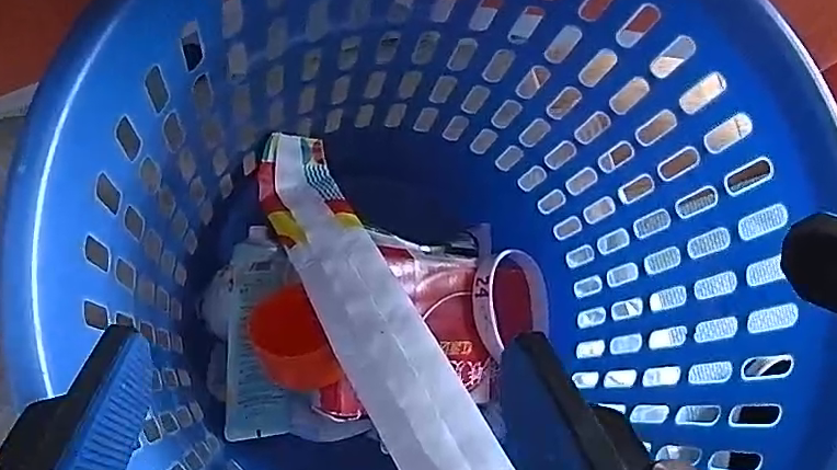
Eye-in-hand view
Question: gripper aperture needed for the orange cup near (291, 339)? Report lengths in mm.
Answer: About 30 millimeters across.

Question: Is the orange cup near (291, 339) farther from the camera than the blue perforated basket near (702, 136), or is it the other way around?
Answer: The orange cup, by depth.

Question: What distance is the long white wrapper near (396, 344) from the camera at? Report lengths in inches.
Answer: Roughly 9.8 inches.

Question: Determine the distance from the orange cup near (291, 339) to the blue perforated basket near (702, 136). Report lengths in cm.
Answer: The distance is about 18.0 centimeters.

